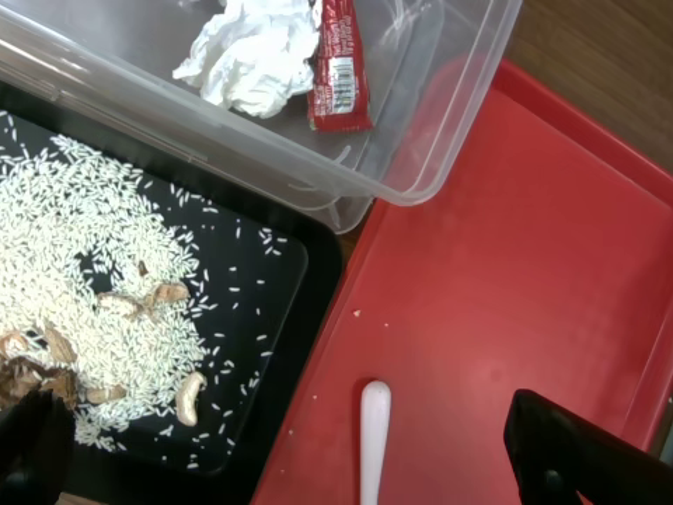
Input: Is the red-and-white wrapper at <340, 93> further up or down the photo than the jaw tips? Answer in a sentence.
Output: The red-and-white wrapper at <340, 93> is further up in the photo.
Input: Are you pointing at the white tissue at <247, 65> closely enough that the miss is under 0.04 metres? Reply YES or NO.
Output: NO
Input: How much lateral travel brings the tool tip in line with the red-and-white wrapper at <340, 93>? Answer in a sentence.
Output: Relative to the jaws, the side-to-side position of the red-and-white wrapper at <340, 93> is 3.1 centimetres to the right.
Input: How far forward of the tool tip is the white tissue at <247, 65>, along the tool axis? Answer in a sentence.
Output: The gripper's remaining advance to be level with the white tissue at <247, 65> is 21.0 centimetres.
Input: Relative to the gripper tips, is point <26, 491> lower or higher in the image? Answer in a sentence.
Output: In the image, point <26, 491> appears lower than the gripper tips.
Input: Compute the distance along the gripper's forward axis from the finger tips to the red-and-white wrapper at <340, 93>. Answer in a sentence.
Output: Looking down the gripper's axis, the fingertips are behind the red-and-white wrapper at <340, 93> by 22.4 centimetres.
